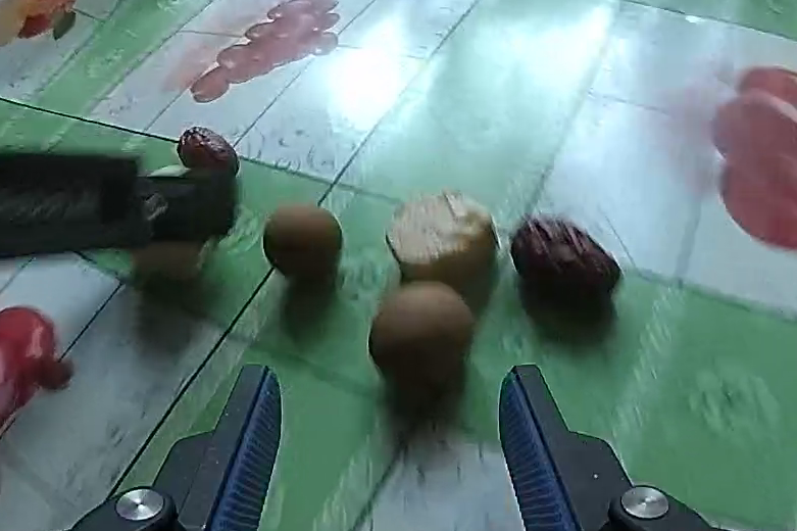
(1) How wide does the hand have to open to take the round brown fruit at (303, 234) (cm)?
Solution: about 2.1 cm
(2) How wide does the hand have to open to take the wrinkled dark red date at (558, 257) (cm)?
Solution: about 2.0 cm
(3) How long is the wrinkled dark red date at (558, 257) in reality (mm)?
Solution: about 28 mm
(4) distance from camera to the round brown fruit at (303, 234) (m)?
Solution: about 0.165 m
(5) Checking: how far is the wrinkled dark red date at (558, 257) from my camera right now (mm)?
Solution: about 151 mm
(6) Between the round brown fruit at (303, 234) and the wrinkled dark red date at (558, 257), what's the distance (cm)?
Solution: about 6.6 cm
